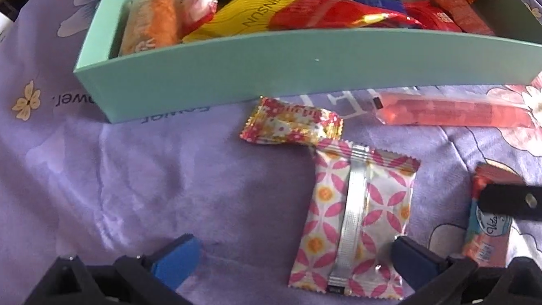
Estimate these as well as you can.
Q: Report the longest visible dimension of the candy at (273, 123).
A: About 5.8 centimeters.
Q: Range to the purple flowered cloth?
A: About 15.6 centimeters.
